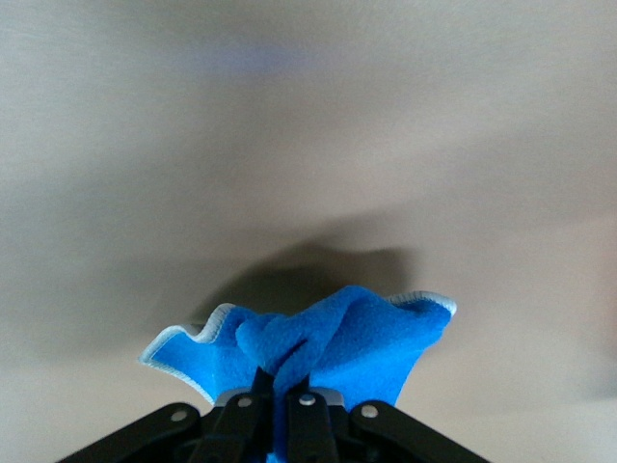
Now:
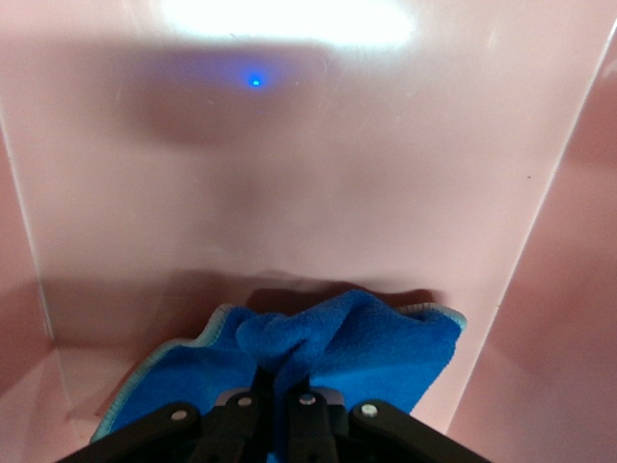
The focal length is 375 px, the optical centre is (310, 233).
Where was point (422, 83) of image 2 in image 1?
out of view
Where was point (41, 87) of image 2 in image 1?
out of view
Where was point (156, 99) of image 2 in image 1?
out of view
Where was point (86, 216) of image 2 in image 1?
out of view
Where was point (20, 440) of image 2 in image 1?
out of view
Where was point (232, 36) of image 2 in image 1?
out of view
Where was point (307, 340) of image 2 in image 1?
moved
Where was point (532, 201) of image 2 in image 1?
out of view
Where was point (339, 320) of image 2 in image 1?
moved
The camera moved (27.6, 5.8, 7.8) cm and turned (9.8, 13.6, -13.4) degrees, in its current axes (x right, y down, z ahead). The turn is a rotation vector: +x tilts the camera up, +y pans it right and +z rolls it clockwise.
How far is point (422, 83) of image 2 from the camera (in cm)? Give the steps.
Same point in image 1: out of view, so can't triangulate
Depth by eye ≈ 13.9 cm
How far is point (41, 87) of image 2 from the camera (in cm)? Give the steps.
Same point in image 1: out of view, so can't triangulate
Depth by eye ≈ 12.8 cm
